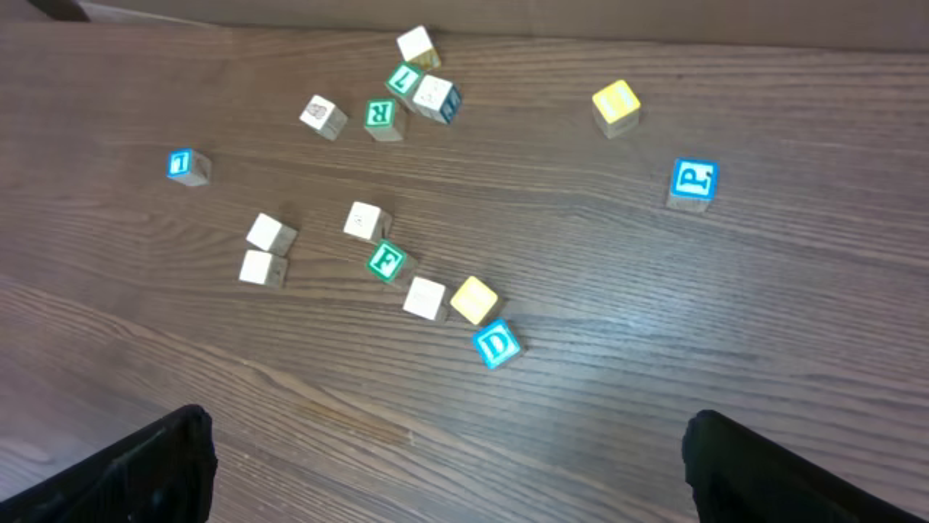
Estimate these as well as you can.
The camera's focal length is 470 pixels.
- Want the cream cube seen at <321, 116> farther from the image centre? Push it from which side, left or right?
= right
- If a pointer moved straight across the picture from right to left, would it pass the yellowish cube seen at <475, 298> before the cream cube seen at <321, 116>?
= yes
